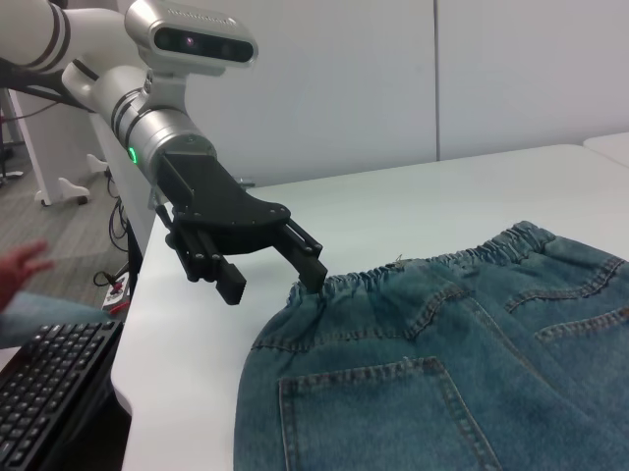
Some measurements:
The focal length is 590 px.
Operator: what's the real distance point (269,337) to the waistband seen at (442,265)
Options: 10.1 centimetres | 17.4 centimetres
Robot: 17.4 centimetres
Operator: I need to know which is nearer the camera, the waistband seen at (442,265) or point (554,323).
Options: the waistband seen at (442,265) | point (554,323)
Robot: point (554,323)
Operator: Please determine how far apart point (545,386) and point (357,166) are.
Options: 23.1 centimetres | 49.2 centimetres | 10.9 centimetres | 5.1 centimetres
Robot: 49.2 centimetres
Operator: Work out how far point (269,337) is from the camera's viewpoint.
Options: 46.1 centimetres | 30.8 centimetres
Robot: 46.1 centimetres
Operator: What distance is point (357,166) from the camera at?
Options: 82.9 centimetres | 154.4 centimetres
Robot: 82.9 centimetres
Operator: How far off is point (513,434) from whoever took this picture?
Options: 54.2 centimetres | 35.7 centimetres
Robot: 35.7 centimetres
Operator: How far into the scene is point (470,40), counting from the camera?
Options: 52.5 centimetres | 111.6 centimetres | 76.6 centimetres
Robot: 76.6 centimetres
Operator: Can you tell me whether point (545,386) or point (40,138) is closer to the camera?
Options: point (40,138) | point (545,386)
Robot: point (545,386)
